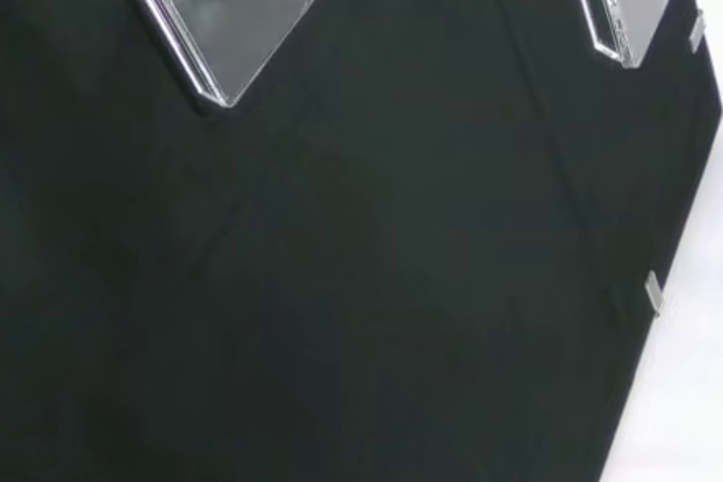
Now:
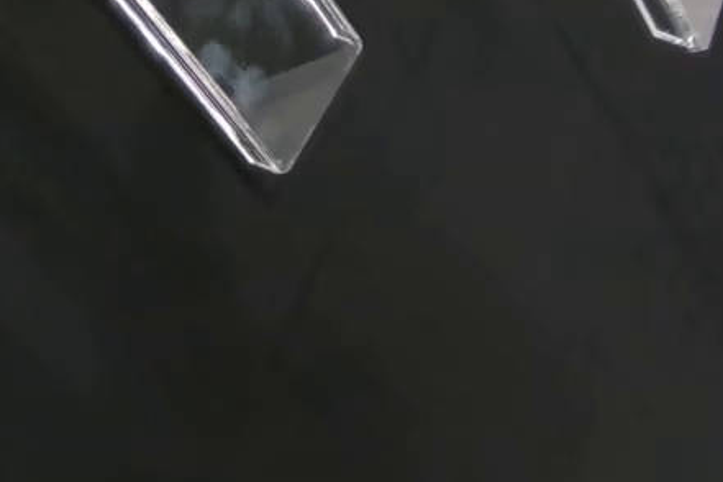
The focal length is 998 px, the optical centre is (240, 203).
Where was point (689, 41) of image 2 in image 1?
[624, 57]
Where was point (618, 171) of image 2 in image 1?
[527, 139]
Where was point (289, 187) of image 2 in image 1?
[232, 120]
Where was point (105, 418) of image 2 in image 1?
[37, 319]
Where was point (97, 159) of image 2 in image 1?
[59, 73]
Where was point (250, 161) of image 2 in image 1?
[199, 91]
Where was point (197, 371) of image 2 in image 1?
[125, 284]
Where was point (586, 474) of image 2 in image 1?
[451, 411]
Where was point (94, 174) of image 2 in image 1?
[54, 87]
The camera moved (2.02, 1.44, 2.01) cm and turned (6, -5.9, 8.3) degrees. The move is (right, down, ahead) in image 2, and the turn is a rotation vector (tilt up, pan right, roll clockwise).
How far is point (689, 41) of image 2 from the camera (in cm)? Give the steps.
Match in image 1: (624, 57)
Lens distortion: small
With the camera's turn undone = (624, 57) rotated by (-6, 5.9, -8.3) degrees = (722, 95)
Shift in y = 95 - 41 = 54 px
Pixels from centre = 95 - 203 = -108 px
Depth = (focal length * move down - pixels from centre * move ahead) / shift = (998 * 1.44 - (-108) * 2.01) / 54 = (1437.12 - (-217.08)) / 54 = 1654.2 / 54 = 30.6 cm
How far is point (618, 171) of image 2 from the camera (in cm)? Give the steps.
Match in image 1: (527, 139)
Lens distortion: small
With the camera's turn undone = (527, 139) rotated by (-6, 5.9, -8.3) degrees = (635, 193)
Shift in y = 193 - 171 = 22 px
Pixels from centre = 193 - 203 = -10 px
Depth = (focal length * move down - pixels from centre * move ahead) / shift = (998 * 1.44 - (-10) * 2.01) / 22 = (1437.12 - (-20.1)) / 22 = 1457.22 / 22 = 66.2 cm
